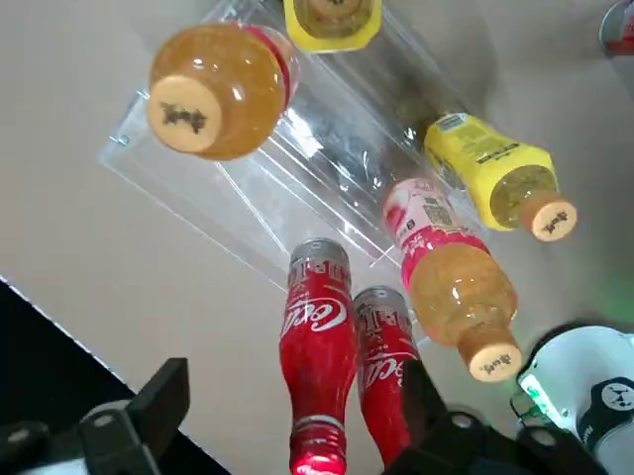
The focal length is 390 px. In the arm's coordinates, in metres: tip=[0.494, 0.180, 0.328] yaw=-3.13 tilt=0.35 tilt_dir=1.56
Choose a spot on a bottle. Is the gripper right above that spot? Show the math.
Bottle: pixel (223, 78)
Going straight down, the gripper lands at: (318, 156)
Offset right in the image ~ -0.033 m
Offset up in the image ~ 0.105 m
Image right, in the arm's axes = (cos(yaw), sin(yaw)) = (cos(-3.13), sin(-3.13)) = (-1.000, -0.012)
Image up, in the arm's axes = (-sin(yaw), cos(yaw)) = (0.012, -1.000)
Move = offset right * image right + offset up * image up = -0.033 * (-1.000, -0.012) + 0.105 * (0.012, -1.000) = (0.034, -0.105) m
New position = tip + move = (0.494, 0.180) + (0.034, -0.105) = (0.528, 0.075) m
Length of the move = sqrt(0.034**2 + (-0.105)**2) = 0.110 m
Lined up (within 0.02 m)? 0.110 >= 0.02, so no
